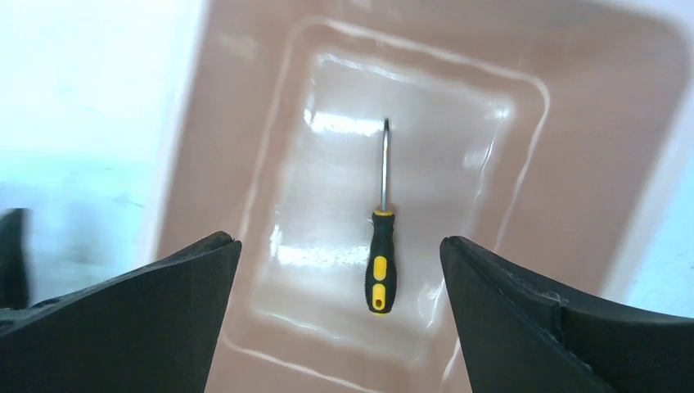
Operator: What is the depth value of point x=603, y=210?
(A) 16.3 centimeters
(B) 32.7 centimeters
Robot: A
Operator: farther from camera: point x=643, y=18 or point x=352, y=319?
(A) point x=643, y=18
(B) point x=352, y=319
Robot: B
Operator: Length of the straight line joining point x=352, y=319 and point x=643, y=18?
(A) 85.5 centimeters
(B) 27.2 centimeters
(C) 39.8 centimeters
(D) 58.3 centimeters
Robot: B
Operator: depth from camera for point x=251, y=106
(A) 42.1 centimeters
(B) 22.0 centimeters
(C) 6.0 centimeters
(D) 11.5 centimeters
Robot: B
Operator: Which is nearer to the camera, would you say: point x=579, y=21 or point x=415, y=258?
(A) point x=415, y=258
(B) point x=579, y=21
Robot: B
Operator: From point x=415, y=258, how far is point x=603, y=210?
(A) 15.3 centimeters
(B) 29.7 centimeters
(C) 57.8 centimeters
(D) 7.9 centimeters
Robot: A
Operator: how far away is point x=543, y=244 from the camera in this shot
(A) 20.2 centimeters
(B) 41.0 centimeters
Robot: A
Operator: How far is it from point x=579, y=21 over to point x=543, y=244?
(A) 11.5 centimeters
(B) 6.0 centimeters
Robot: A
